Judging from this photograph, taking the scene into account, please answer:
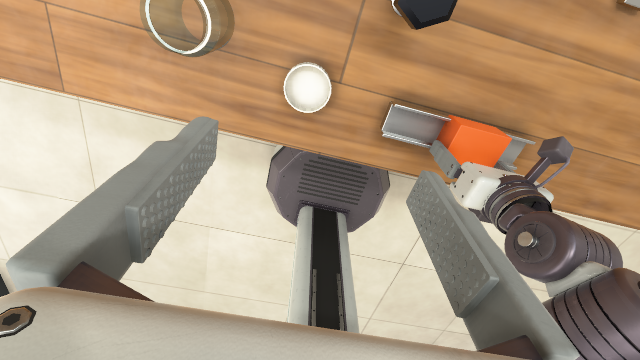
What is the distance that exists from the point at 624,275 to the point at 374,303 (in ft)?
6.389

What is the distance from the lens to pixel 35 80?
1.513 ft

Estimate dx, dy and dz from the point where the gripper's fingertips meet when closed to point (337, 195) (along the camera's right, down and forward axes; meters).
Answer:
(0.075, 0.074, 1.050)

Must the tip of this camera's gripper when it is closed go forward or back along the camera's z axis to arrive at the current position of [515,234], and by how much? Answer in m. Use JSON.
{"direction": "forward", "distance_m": 0.153}

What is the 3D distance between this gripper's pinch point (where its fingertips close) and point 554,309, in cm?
26.1

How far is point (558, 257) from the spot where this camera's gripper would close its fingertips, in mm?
255

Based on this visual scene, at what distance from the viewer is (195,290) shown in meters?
1.915

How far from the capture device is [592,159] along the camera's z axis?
0.536 metres

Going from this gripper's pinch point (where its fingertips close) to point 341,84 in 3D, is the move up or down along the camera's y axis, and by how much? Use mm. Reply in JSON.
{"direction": "up", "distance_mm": 150}

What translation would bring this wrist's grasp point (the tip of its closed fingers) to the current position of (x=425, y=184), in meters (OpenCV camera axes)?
(0.053, 0.010, -0.005)

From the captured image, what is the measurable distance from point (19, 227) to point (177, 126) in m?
1.240

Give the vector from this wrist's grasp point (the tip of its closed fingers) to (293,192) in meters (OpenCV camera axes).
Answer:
(-0.112, 0.061, 1.043)

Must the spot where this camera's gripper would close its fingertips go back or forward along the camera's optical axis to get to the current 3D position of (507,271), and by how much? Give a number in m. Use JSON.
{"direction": "back", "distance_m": 0.054}

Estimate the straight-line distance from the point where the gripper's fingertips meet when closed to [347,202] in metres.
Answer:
1.080

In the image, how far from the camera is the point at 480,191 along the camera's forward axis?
1.162 feet

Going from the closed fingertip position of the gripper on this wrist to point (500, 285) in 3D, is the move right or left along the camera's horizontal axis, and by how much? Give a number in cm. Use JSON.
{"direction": "right", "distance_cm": 5.7}

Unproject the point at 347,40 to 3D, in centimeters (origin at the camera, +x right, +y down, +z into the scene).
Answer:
(4.2, -21.4, 43.0)

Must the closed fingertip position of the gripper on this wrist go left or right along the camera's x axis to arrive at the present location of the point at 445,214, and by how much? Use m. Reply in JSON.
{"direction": "right", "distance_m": 0.053}

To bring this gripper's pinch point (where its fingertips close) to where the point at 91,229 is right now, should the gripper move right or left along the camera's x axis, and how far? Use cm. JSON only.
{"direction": "left", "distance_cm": 5.2}

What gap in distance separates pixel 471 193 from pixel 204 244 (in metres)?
1.645
